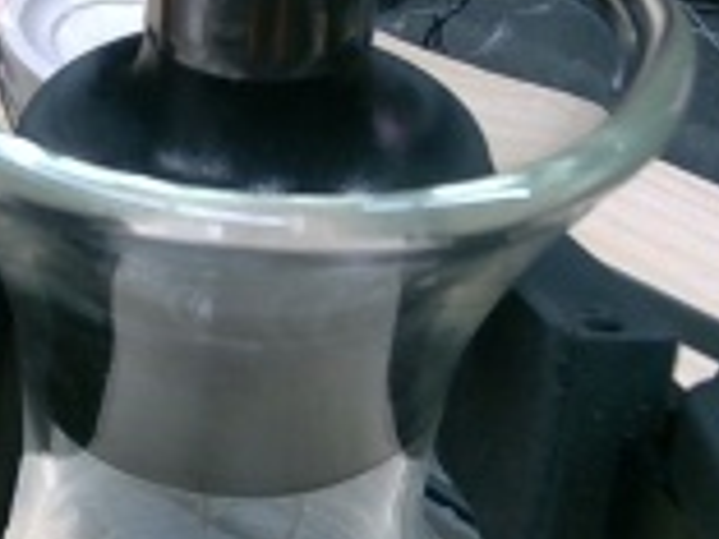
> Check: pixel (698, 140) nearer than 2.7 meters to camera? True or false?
true
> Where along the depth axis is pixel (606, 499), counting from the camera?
around 0.083 meters
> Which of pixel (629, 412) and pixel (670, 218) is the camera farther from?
pixel (670, 218)
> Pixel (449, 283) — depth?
around 0.066 meters
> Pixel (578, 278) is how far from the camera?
around 0.085 meters
